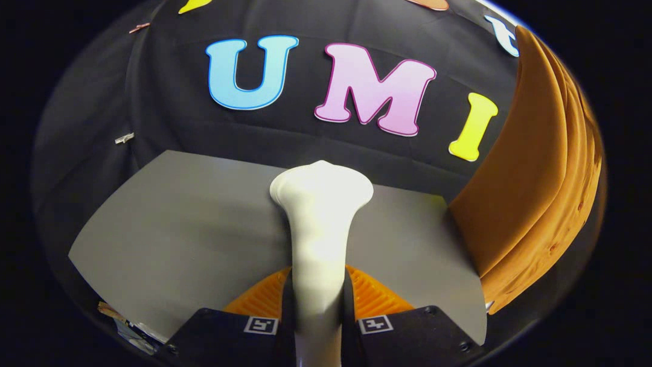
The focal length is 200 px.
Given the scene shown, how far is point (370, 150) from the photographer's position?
714 mm

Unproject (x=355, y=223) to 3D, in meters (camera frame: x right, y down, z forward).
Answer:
(0.034, 0.052, 0.219)

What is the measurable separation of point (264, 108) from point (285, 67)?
0.181 meters

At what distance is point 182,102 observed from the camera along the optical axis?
561 mm

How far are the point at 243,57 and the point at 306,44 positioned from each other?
0.211m

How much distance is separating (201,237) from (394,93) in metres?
0.665

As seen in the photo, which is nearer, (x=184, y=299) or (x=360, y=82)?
(x=184, y=299)

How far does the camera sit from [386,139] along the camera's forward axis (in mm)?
680

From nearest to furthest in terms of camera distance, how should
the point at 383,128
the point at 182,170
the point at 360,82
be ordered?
the point at 182,170 → the point at 360,82 → the point at 383,128

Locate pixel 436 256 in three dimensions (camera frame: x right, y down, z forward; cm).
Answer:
(13.0, 9.7, 19.1)

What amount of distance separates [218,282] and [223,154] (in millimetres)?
738

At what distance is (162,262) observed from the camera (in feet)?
0.402

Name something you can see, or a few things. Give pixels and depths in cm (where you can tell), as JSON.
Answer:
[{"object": "orange garment", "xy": [538, 173]}, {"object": "white garment steamer", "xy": [320, 226]}, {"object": "grey table", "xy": [182, 233], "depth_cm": 15.7}]

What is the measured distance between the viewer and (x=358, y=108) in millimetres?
610

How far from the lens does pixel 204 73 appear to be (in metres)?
0.500

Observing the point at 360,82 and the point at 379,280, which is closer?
the point at 379,280

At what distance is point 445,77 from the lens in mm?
491

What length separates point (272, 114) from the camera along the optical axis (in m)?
0.632
